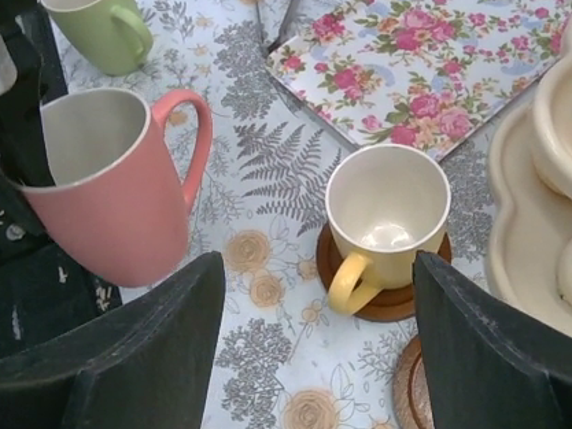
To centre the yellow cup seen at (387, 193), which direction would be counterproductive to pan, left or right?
left
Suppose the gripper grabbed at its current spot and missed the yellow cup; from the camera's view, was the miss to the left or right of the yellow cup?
left
